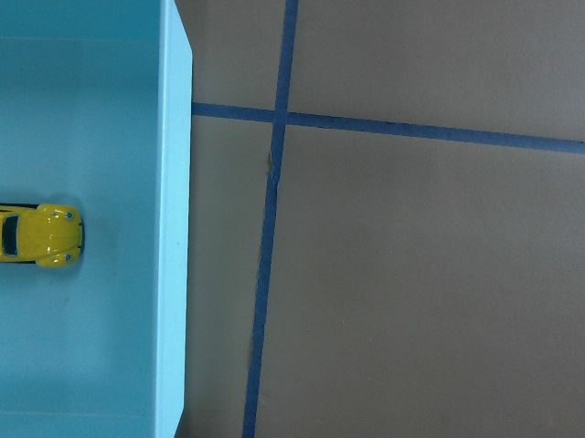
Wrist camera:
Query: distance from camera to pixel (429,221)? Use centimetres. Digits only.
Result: 34.7
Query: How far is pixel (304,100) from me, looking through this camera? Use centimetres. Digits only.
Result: 34.4
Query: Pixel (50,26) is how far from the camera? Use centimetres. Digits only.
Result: 32.5
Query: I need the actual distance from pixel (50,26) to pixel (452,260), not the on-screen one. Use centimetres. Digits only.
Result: 36.8
